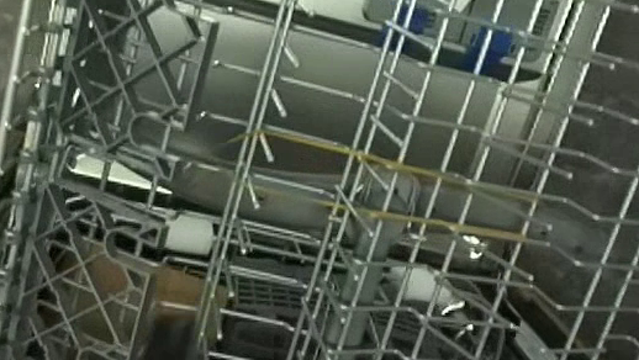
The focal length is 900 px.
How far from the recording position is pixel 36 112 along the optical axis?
488 millimetres

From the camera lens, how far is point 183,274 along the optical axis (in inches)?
35.15

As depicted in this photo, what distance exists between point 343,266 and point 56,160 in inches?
9.34

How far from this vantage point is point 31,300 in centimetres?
54.6

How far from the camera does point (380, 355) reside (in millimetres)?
693

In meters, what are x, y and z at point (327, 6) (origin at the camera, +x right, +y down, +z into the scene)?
(0.007, -0.188, 0.999)

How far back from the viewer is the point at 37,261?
54.4 cm

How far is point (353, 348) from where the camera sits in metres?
0.682

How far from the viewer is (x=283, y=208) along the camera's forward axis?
689mm

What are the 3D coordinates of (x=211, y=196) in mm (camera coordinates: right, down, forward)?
(-81, 13, 672)

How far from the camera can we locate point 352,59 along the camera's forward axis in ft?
3.346

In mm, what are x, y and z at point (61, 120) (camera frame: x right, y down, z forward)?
(-147, -34, 509)

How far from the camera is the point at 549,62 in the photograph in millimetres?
959
